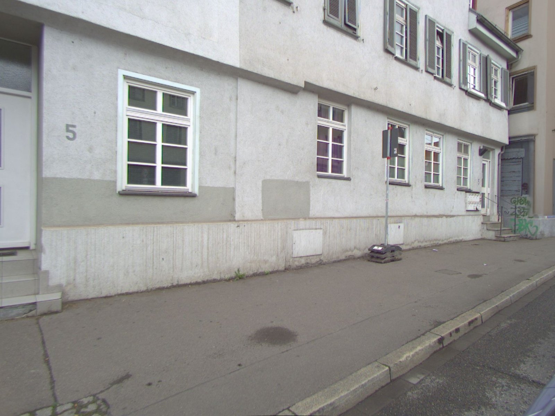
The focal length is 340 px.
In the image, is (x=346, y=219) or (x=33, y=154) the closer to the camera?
(x=33, y=154)

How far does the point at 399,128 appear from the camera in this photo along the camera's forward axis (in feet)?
30.4

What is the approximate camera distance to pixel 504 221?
12.9m

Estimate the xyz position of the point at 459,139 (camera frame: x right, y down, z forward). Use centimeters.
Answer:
(603, -219, 1119)

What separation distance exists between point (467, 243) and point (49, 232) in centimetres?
1076

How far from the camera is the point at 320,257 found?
717 centimetres

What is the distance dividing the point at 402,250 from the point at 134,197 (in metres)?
5.80

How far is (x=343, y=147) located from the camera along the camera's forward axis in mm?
8067

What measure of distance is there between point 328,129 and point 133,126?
13.9ft

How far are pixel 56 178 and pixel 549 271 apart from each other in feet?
28.8

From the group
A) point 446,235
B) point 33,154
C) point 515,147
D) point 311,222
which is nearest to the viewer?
point 33,154

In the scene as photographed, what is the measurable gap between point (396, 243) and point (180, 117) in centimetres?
532

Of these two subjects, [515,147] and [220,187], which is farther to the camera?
[515,147]

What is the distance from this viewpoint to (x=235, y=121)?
238 inches

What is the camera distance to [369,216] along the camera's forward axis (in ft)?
27.2

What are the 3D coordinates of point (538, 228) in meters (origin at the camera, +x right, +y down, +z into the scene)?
(10.05, 0.75, 12.88)

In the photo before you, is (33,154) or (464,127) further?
(464,127)

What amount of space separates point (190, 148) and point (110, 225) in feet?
5.62

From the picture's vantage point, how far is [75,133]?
460 centimetres

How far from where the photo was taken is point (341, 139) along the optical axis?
815cm

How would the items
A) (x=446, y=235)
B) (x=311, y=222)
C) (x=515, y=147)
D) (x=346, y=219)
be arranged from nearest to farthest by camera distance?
(x=311, y=222)
(x=346, y=219)
(x=446, y=235)
(x=515, y=147)

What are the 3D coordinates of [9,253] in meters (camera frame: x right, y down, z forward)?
(-3.57, 0.58, 4.73)

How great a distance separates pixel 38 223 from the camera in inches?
183
